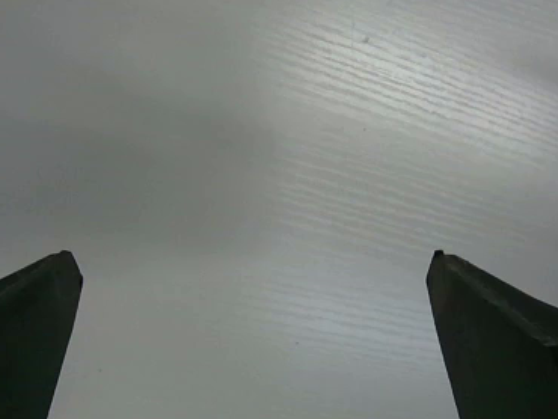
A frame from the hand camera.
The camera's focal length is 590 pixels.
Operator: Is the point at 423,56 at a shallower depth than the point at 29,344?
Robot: no
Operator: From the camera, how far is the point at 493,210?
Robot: 27.6 centimeters
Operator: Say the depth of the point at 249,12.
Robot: 23.2 centimeters
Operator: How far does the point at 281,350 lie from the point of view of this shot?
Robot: 28.3 centimeters
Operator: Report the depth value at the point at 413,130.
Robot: 25.8 centimeters
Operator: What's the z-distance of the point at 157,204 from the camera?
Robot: 25.1 centimeters
